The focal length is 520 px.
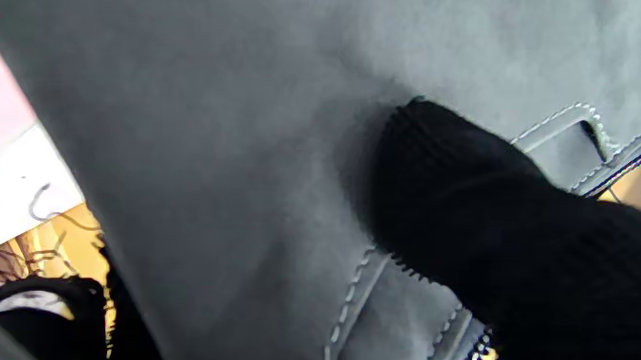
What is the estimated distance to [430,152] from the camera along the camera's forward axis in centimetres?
9.2

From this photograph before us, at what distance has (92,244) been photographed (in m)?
0.499

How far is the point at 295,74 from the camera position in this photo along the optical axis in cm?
9.9

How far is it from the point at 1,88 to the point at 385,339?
0.238m

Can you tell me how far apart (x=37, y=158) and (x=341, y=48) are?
313 mm

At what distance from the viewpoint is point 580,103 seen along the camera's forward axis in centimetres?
16.3

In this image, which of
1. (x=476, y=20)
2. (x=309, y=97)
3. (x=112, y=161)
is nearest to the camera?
(x=112, y=161)

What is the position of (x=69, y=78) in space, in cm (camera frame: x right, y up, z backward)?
(-3.8, 1.6, -7.8)

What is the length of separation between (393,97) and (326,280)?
0.139 feet

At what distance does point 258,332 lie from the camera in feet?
0.280

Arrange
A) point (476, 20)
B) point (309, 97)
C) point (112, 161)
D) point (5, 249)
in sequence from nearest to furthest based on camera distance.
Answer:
1. point (112, 161)
2. point (309, 97)
3. point (476, 20)
4. point (5, 249)

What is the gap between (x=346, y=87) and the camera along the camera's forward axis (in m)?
0.105

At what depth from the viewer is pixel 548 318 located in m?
0.064

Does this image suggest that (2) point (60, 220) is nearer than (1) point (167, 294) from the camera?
No

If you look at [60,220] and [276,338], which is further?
[60,220]

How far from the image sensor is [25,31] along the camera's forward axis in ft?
0.250

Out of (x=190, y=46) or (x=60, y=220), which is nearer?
(x=190, y=46)

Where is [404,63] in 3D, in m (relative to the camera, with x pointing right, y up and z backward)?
(0.017, 0.025, -0.116)

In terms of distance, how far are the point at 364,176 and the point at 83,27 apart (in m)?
0.055

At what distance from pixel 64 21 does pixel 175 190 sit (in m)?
0.031

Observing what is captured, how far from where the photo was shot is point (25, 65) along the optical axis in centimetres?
7.6

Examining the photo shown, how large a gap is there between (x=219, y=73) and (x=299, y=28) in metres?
0.019

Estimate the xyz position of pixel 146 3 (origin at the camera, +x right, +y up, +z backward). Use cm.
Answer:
(-2.8, 2.9, -8.5)
